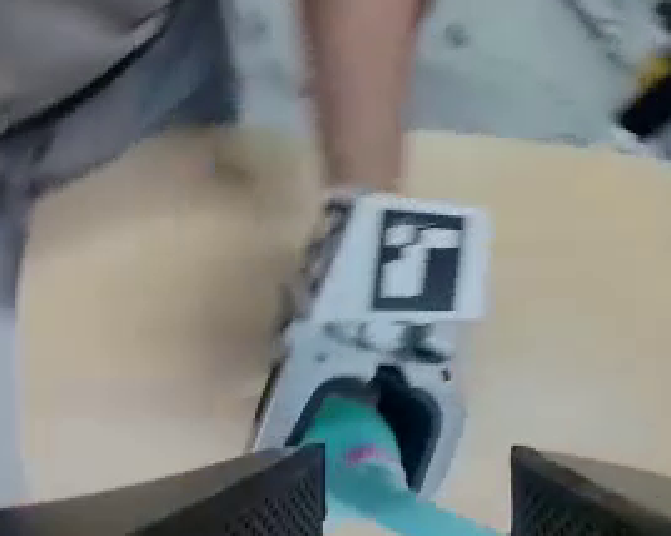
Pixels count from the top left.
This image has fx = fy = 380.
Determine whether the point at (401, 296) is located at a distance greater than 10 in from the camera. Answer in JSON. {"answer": false}
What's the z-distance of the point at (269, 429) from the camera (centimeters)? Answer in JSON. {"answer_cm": 20.8}
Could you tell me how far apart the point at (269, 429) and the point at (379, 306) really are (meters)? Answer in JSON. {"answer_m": 0.095}
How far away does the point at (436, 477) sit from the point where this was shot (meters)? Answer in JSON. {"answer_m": 0.238}
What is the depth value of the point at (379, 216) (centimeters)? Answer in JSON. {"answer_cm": 17.2}
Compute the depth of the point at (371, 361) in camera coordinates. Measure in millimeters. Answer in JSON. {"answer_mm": 219}
